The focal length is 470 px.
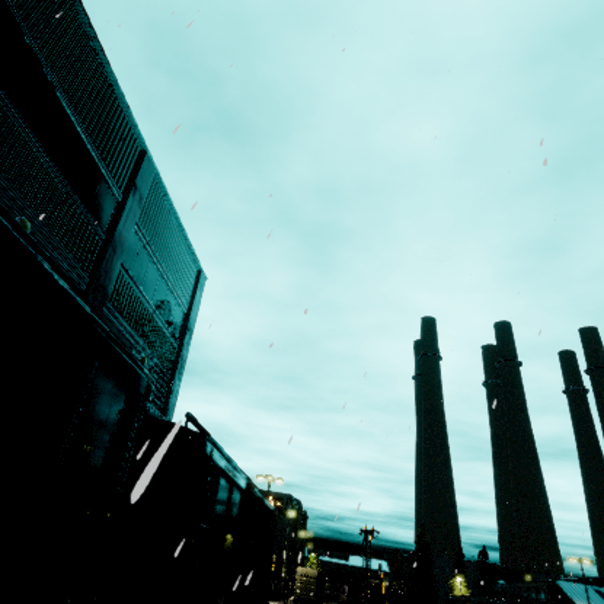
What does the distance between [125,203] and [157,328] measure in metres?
5.79

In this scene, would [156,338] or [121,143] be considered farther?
[156,338]

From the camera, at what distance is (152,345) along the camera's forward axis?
1809 centimetres

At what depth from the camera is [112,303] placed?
48.4 feet

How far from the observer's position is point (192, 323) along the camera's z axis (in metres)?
22.1

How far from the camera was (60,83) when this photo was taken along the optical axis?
11.0 m

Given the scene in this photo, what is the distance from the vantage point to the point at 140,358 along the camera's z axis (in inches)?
659

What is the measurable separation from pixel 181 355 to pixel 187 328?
4.33 ft

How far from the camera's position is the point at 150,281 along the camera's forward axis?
17776 millimetres

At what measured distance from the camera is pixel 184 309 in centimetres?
2132

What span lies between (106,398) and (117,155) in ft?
37.9

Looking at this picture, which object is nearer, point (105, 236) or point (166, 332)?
point (105, 236)

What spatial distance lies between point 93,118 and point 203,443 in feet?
32.7

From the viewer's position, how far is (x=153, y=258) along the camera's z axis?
17615 millimetres

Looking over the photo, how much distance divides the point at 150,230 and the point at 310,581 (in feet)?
193

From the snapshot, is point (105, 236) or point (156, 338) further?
point (156, 338)

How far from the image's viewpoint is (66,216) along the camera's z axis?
11834mm

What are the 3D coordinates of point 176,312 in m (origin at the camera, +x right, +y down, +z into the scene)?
(-5.79, 0.43, 20.78)

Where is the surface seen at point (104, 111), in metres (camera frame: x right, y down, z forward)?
(-6.14, -5.88, 13.21)

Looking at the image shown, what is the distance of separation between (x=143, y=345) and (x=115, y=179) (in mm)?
6389

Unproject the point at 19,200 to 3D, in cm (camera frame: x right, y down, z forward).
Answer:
(-665, -237, 1001)
